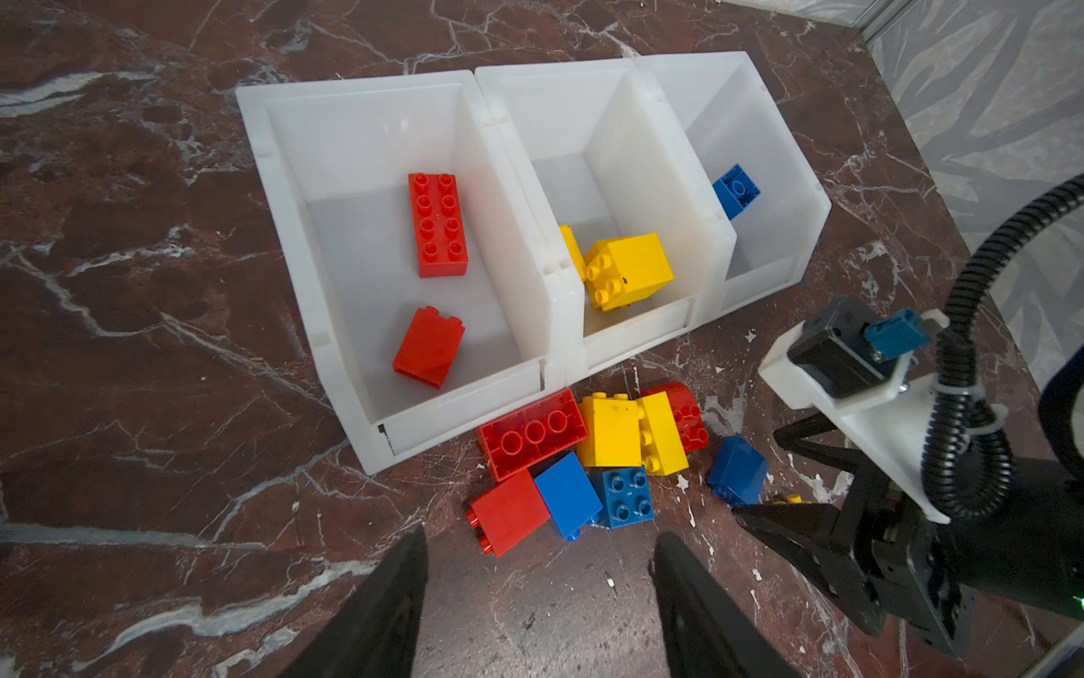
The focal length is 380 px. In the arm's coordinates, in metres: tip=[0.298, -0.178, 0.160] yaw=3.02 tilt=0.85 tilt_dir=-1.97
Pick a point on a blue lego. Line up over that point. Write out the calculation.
Blue lego: at (735, 190)
Spot straight below the gripper: (462, 513)
Offset right in the picture: about 0.213 m
Offset up in the picture: about 0.237 m
Picture right, in the arm's axes = (cos(yaw), sin(yaw)) = (cos(3.02), sin(3.02)) = (-0.993, 0.121)
Picture up, in the arm's axes = (-sin(yaw), cos(yaw)) = (-0.121, -0.993)
Move = offset right * picture right + offset up * picture up = 0.213 * (-0.993, 0.121) + 0.237 * (-0.121, -0.993) = (-0.240, -0.210) m
Target = tip + move = (0.298, -0.178) + (-0.240, -0.210) = (0.058, -0.388) m
Distance to move = sqrt((-0.240)^2 + (-0.210)^2) = 0.319 m
Lined up before moving (within 0.02 m)? 0.319 >= 0.02, so no
